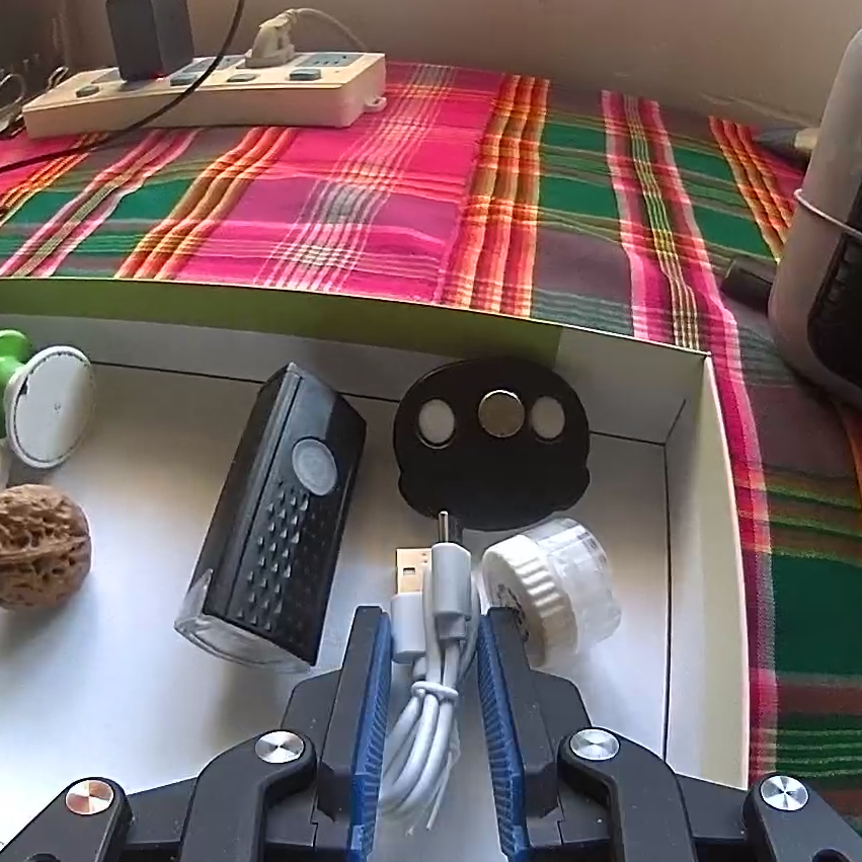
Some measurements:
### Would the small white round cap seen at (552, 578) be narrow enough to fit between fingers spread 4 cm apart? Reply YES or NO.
YES.

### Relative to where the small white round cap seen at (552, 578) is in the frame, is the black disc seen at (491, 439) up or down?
Up.

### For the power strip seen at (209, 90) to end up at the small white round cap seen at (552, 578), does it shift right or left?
Right.

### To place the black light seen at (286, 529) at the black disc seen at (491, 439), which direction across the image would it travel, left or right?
Right.

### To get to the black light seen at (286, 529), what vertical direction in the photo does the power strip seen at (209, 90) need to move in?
Down.

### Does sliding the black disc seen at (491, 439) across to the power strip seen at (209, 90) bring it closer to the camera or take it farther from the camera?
Farther.

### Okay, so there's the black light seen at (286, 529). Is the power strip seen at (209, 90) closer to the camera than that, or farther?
Farther.

